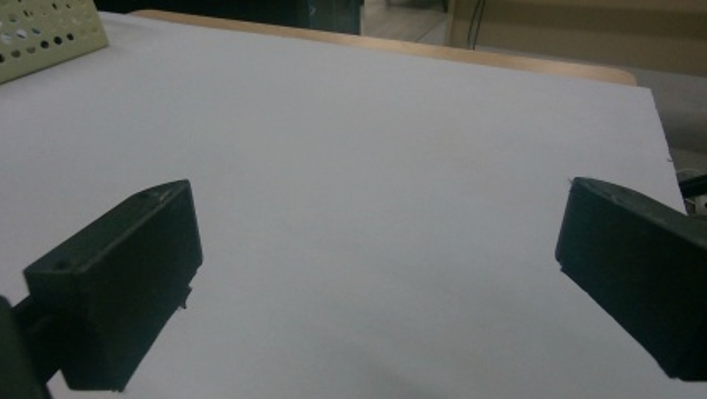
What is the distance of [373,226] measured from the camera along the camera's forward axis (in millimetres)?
204

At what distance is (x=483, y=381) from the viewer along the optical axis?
5.46 inches

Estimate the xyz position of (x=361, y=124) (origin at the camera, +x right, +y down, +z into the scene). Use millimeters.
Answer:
(7, -60, 291)

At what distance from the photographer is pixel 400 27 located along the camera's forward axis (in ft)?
9.20

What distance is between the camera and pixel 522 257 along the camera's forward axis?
0.18 meters

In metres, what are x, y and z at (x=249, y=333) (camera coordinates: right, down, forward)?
(-0.045, 0.058, 0.156)

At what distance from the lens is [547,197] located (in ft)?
0.72

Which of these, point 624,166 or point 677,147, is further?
point 677,147

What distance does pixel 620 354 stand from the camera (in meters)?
0.14

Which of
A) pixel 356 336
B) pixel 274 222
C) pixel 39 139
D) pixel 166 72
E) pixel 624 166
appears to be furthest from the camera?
pixel 166 72

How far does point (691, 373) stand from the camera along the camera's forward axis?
2.49 inches

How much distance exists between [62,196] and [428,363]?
0.790 feet

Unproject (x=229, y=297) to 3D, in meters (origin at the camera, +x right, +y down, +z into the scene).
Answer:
(-0.058, 0.046, 0.169)

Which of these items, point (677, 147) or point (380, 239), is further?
point (677, 147)

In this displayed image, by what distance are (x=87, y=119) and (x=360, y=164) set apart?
0.24m

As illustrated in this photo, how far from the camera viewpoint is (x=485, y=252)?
188 millimetres

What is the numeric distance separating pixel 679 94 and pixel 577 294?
2249 millimetres

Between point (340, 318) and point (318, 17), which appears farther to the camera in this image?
point (318, 17)

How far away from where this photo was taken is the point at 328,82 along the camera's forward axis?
35.6 cm

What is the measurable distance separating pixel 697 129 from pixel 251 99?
1.99m

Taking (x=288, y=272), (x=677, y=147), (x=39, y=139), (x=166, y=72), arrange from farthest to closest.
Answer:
1. (x=677, y=147)
2. (x=166, y=72)
3. (x=39, y=139)
4. (x=288, y=272)

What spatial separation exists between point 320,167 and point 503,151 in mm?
130

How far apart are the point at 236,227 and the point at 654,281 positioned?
18.2 centimetres
